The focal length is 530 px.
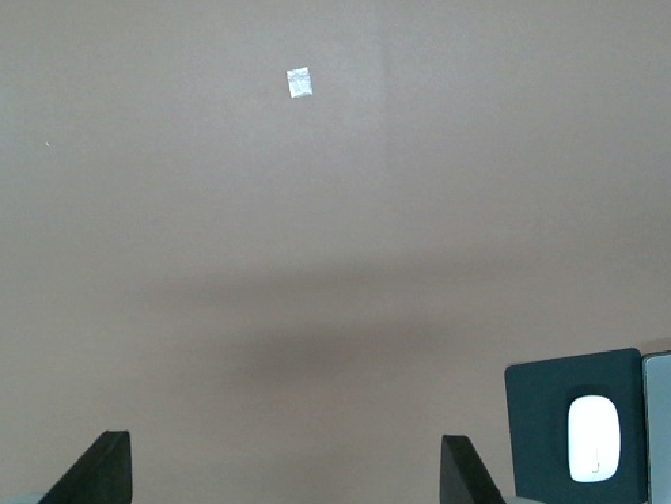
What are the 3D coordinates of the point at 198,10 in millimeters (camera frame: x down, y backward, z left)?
(-262, -560, 148)

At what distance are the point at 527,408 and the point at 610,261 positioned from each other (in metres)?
0.199

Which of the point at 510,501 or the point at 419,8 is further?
the point at 510,501

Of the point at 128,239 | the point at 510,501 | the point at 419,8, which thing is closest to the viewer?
the point at 419,8

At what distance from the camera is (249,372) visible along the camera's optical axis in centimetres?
63.4

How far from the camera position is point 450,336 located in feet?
2.062

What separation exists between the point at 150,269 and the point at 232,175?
14.8 centimetres

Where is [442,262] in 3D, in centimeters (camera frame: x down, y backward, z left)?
(1.3, -61.3, -12.3)

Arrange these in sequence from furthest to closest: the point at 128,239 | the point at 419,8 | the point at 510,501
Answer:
the point at 510,501 > the point at 128,239 > the point at 419,8

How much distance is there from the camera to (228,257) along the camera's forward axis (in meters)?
0.609

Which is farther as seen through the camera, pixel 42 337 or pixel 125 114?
pixel 42 337

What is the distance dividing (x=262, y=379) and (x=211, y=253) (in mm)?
165

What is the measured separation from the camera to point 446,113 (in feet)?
1.912

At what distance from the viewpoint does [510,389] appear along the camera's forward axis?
638 millimetres

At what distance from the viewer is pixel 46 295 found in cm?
61.5

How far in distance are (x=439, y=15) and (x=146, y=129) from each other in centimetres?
34.5

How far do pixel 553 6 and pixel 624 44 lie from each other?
88mm

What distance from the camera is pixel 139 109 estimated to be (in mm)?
579

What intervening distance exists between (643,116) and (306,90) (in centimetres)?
37.3

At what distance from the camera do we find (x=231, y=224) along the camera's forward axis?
602 millimetres

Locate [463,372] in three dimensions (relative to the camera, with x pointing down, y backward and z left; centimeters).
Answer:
(14.5, -63.7, -15.4)

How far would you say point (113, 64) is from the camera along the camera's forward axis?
1.869 feet
